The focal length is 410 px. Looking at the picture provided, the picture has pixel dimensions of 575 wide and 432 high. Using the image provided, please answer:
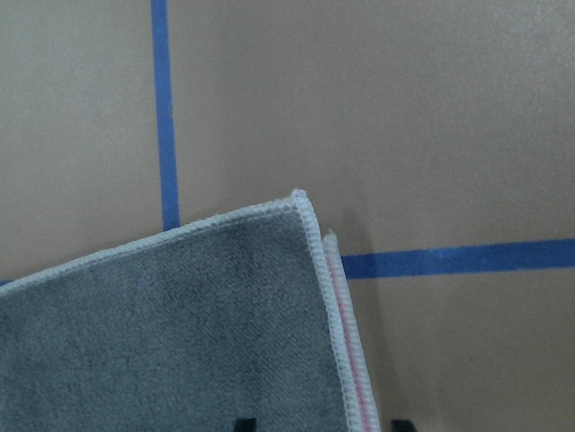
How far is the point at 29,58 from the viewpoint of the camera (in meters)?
0.259

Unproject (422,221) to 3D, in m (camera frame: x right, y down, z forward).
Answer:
(0.054, 0.003, 0.165)

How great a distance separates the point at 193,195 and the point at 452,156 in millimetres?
120

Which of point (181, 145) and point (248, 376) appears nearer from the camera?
point (248, 376)

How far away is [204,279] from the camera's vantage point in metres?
0.190

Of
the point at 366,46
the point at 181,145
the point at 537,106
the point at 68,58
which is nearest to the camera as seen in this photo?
the point at 537,106

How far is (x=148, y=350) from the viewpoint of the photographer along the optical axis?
199 millimetres

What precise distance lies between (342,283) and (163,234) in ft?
0.296

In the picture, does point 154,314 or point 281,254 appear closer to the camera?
point 281,254

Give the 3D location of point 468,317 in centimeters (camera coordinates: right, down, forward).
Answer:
(6.8, 3.9, 15.6)

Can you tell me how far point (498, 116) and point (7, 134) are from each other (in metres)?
0.278

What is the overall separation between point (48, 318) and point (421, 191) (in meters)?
0.202

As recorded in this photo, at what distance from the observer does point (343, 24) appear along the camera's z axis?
0.601 ft

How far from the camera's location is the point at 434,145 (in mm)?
165

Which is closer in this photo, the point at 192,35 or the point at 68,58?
the point at 192,35

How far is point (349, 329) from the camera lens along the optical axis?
169 millimetres

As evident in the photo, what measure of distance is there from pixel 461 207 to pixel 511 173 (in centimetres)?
2.2

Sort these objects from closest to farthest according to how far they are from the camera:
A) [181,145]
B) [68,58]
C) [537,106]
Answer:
[537,106] → [181,145] → [68,58]

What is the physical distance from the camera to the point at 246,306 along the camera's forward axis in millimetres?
182

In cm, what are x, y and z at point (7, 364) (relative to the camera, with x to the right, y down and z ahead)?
(-15.7, 8.4, 23.1)

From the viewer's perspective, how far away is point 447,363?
157mm

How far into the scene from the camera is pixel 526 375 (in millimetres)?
148

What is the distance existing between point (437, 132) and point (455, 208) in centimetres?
3.1
